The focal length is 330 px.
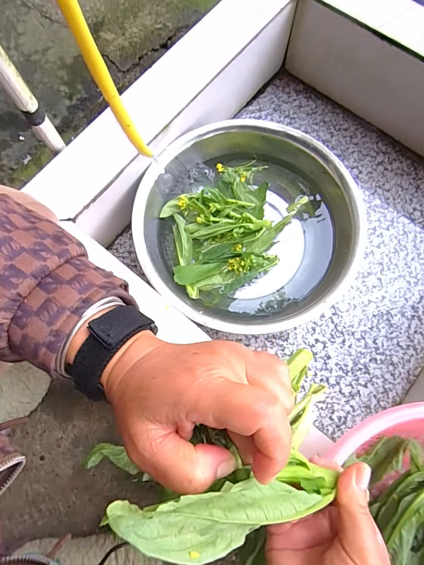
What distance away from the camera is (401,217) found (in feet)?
2.150

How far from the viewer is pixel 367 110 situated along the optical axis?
2.267 feet

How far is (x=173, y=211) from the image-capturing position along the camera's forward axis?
60.2 centimetres

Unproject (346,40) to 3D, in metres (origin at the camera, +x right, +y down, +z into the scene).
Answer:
(0.240, -0.433, 0.592)

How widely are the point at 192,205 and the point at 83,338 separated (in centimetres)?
41.7

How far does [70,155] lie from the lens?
1.712ft

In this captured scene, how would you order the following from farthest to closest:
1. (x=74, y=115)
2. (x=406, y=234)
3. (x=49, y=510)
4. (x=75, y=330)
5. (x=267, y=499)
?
(x=74, y=115) → (x=406, y=234) → (x=49, y=510) → (x=75, y=330) → (x=267, y=499)

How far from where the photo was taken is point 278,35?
62.2cm

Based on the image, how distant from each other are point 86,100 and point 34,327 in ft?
2.254

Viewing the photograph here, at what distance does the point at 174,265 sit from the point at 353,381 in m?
0.372

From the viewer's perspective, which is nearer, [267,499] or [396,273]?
[267,499]

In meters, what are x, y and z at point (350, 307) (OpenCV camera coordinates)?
(0.255, 0.047, 0.609)

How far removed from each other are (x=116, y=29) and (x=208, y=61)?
1.207 feet

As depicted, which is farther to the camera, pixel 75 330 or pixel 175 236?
pixel 175 236

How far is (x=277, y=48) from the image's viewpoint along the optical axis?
2.173 feet

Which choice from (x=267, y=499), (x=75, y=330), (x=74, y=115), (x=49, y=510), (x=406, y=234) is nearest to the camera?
(x=267, y=499)

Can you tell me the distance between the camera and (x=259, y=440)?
14.9cm

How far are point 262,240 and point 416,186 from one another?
0.355 m

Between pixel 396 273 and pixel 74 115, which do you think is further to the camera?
pixel 74 115

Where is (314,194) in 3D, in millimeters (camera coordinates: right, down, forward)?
(186, -160, 600)

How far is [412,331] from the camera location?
599 mm

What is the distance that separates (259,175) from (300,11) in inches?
12.04

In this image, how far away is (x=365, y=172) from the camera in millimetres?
680
